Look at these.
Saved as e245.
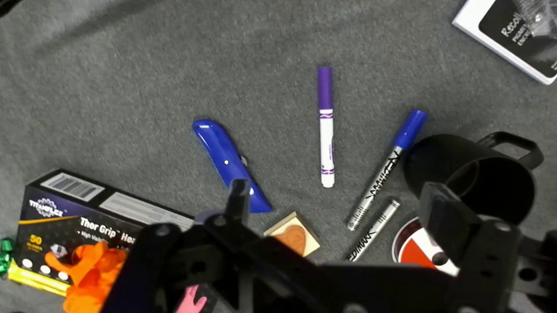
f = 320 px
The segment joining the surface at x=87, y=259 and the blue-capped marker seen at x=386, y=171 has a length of 333 millimeters.
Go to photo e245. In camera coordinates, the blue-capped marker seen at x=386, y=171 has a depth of 368 millimeters.
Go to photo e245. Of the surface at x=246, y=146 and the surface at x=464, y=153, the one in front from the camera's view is the surface at x=464, y=153.
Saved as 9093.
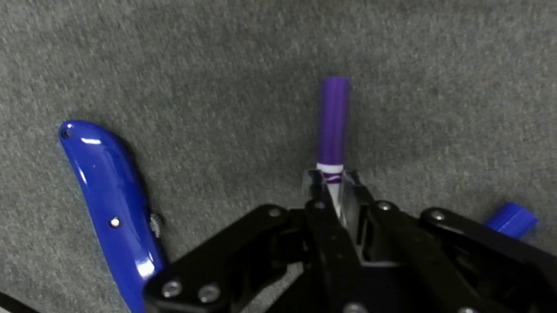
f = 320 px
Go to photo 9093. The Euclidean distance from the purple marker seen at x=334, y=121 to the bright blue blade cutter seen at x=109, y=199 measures 126 millimeters.
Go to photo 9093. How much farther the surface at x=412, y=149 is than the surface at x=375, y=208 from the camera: 54 millimeters.
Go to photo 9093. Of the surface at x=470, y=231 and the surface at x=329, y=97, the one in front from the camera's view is the surface at x=470, y=231.
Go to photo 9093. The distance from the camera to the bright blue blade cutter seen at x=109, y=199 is 171 millimeters.
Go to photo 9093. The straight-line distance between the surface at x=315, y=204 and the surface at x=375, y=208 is 24 millimeters.
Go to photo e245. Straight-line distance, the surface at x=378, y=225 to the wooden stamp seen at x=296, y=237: 102 millimeters.
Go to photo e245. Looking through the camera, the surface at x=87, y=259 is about 322 millimeters away.
